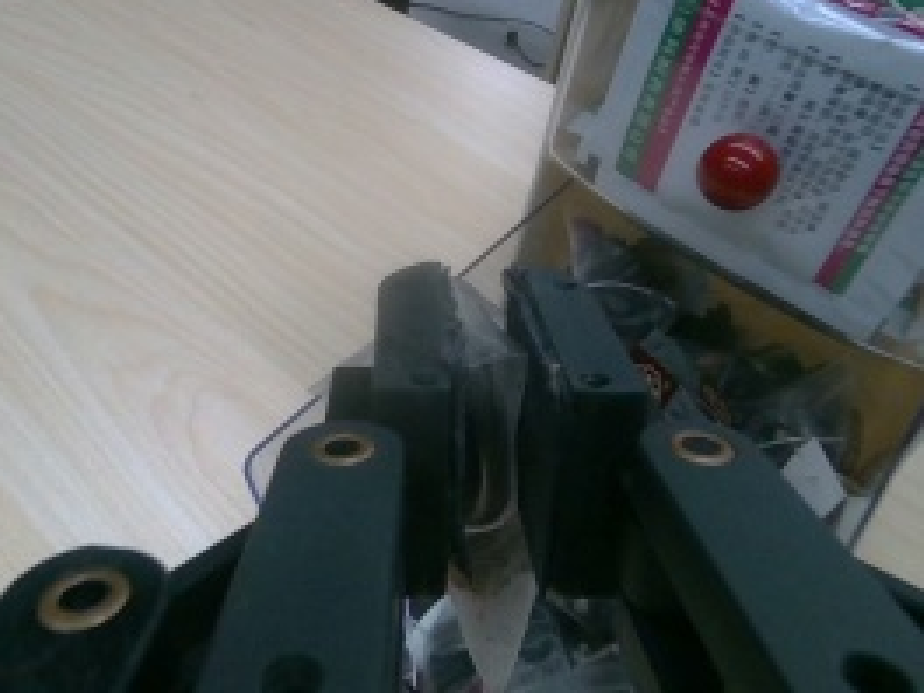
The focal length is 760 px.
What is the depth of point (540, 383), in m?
0.080
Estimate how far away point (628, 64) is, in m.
0.191
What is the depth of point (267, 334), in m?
0.304
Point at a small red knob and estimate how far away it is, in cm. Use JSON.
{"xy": [736, 176], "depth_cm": 16.9}
